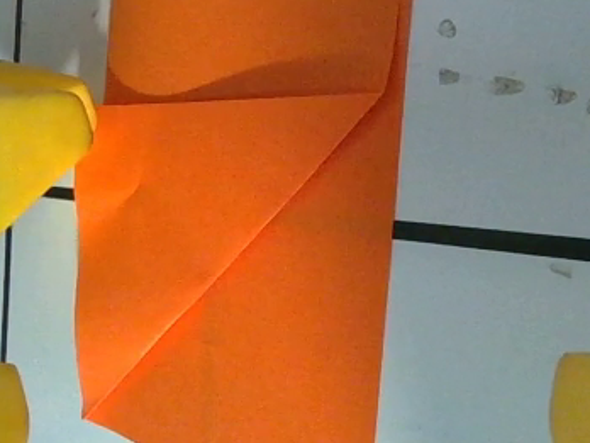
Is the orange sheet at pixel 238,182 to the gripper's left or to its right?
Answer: left
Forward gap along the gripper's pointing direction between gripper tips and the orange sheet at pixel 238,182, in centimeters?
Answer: 7.9 centimeters
